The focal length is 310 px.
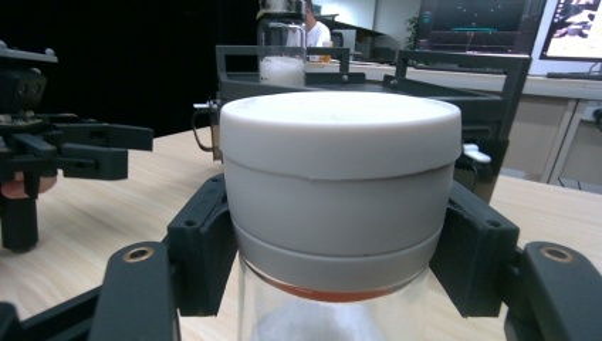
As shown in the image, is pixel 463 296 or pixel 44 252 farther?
pixel 44 252

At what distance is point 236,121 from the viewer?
0.07 metres

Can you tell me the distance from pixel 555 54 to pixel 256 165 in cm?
197.3

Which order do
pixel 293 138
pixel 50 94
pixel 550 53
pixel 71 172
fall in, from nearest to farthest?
1. pixel 293 138
2. pixel 71 172
3. pixel 50 94
4. pixel 550 53

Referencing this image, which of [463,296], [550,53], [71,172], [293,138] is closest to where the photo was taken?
[293,138]

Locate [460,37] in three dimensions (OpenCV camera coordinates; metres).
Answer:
(0.860, -0.713, 1.646)

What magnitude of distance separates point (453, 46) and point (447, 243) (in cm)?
191.5

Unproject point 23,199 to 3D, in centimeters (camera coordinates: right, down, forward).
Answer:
(-26.3, 2.8, 29.2)

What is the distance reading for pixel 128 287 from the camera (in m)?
0.06

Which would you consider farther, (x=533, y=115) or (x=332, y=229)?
(x=533, y=115)

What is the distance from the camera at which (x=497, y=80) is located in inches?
54.24

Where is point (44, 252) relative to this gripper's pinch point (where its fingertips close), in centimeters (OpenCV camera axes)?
(-25.9, 7.3, 18.8)

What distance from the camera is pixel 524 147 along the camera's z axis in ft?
4.52

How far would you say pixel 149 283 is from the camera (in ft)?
0.20

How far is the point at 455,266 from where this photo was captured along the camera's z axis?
8.4 cm

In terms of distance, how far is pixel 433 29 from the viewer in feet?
5.54

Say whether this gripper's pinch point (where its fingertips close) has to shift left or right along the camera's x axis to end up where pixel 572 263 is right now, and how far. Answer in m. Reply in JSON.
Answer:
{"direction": "right", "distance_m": 0.049}

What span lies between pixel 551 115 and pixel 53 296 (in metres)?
1.67

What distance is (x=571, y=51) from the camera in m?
1.46

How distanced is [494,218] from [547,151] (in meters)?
1.62

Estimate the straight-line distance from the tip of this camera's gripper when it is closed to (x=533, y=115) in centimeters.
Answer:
159.5

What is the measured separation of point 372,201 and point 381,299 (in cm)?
2.7

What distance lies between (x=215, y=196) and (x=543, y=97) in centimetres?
162.6

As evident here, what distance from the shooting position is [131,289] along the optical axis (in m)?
0.06

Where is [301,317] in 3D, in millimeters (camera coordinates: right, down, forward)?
(0, 35, 73)

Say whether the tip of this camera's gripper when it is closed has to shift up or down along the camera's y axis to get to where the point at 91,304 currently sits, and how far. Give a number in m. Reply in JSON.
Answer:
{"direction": "down", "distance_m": 0.023}

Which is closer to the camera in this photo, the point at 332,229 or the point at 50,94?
the point at 332,229
